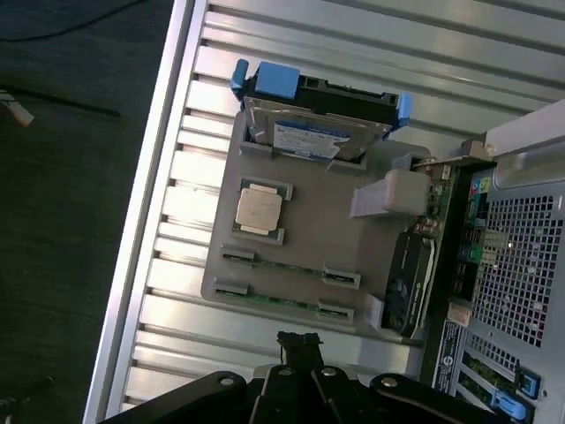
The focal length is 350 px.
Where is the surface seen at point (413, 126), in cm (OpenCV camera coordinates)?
(14.9, -10.1, 39.3)

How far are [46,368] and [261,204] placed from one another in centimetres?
125.3

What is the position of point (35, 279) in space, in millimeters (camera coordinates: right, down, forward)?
(-854, 220, 1194)

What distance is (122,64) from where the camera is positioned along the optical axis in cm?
123.0

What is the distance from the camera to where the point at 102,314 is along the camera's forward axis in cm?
118.5

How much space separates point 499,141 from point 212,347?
34.8 cm

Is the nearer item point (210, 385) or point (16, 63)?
point (210, 385)

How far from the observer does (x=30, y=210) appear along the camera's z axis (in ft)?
3.957

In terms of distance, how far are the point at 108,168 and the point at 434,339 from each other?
46.51 inches

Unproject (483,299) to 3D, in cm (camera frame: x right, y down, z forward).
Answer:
(18.2, 7.5, 31.2)

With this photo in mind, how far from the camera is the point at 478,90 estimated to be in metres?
0.391

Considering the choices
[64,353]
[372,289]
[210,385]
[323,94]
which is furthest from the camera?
[64,353]

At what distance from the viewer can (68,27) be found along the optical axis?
48.73 inches

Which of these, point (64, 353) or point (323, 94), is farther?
point (64, 353)

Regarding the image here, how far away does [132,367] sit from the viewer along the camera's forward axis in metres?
0.373

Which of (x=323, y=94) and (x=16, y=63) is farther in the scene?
(x=16, y=63)

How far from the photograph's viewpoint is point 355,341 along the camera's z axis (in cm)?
37.8

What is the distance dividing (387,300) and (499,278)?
0.324 feet

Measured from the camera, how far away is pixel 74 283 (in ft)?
3.907

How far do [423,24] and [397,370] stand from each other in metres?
0.389

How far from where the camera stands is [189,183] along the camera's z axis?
383mm

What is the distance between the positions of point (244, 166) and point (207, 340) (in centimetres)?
19.2

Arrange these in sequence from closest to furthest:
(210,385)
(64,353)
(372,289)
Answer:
(210,385) → (372,289) → (64,353)
